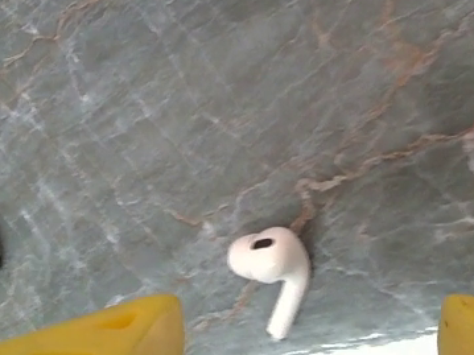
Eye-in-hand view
In image terms, is the loose earbud at [271, 267] left of the end effector? Yep
Measured only along the gripper's pointing direction, how far away from the fingertips is the loose earbud at [271, 267]? Approximately 4 centimeters
